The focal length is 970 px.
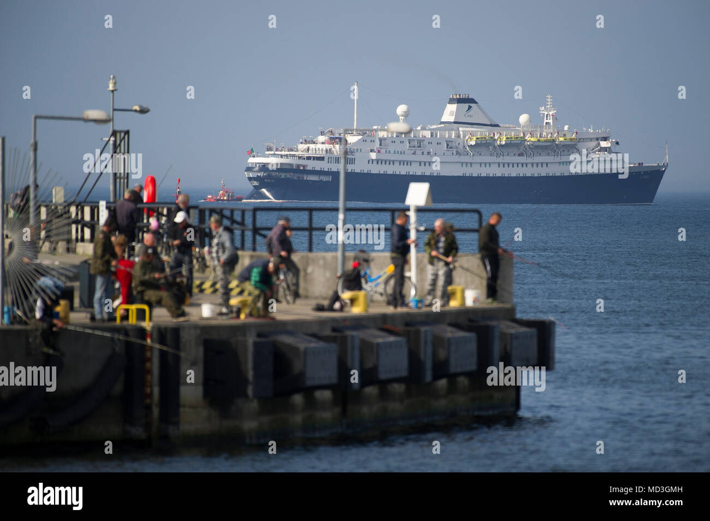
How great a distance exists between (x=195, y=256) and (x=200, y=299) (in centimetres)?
295

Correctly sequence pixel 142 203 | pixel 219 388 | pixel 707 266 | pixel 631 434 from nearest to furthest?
pixel 219 388 → pixel 631 434 → pixel 142 203 → pixel 707 266

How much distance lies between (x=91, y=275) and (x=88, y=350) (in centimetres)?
285

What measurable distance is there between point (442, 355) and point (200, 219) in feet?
21.0

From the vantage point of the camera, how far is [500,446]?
15.3 meters

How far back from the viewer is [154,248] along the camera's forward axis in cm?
1432

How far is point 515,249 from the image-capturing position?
6359 cm

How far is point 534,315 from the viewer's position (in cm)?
3178

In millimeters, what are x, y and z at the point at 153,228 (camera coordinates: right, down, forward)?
(-3778, -608, 18172)

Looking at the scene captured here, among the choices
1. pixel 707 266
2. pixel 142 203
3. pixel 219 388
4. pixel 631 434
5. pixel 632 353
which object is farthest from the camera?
pixel 707 266

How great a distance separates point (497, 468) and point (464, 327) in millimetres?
2460

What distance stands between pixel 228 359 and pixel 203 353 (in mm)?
353

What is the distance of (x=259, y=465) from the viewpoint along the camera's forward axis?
1345 centimetres

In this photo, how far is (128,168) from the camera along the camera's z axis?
23.4 metres

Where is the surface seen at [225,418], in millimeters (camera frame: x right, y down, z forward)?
(-1813, 2212, 13625)

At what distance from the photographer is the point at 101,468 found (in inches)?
505

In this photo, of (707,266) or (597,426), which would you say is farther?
(707,266)

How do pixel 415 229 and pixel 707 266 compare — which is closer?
pixel 415 229

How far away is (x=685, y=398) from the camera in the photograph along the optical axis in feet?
64.1

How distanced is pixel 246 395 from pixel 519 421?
5719mm

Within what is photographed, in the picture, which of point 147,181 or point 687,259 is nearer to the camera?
point 147,181

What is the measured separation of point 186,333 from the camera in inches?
527

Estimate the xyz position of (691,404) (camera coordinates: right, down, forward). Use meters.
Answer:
(6.60, 2.83, 19.03)
